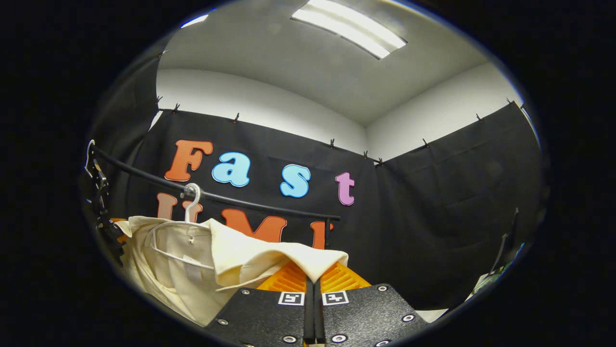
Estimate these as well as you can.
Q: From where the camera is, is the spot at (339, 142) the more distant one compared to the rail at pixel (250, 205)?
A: yes
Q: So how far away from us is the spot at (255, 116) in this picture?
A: Roughly 197.6 centimeters from the viewpoint.
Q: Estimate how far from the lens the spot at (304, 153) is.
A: Roughly 109.9 centimeters from the viewpoint.
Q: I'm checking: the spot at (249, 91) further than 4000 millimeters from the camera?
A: no
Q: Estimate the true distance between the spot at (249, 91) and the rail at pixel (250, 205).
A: It's about 249.7 centimeters.
